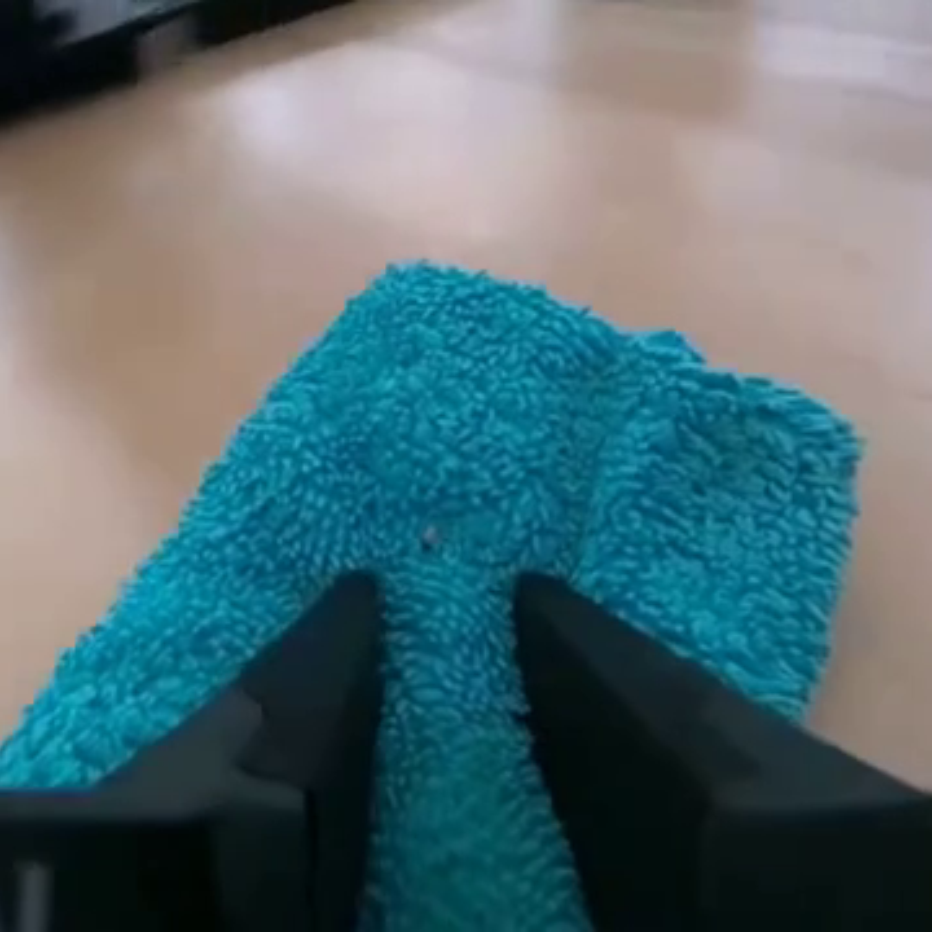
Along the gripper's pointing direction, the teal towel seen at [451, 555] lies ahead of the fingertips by 0.9 cm.
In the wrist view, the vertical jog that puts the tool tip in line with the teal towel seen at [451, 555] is 0.4 cm up.
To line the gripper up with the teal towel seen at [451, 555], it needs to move 0.2 cm to the left.
